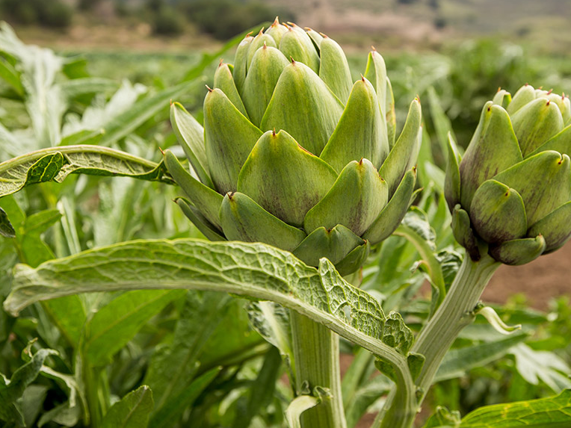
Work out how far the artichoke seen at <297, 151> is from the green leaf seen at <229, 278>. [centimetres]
about 6.1 centimetres

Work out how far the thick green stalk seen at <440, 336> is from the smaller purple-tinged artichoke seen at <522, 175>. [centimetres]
about 8.8 centimetres

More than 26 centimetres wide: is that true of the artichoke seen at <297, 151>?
no

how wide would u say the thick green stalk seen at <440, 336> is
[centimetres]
about 1.6 centimetres

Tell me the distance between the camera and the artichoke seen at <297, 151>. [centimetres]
about 30.9 centimetres

